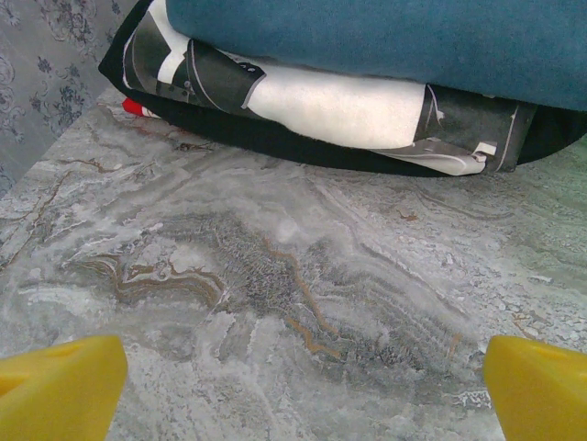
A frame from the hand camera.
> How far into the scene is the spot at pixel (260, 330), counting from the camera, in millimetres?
159 millimetres
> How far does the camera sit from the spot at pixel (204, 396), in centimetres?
14.3 centimetres
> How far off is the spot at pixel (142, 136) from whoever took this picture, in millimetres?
249 millimetres
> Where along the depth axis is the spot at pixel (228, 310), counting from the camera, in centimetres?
16.6 centimetres
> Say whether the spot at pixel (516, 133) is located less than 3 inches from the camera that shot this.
No
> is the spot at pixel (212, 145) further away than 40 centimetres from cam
No
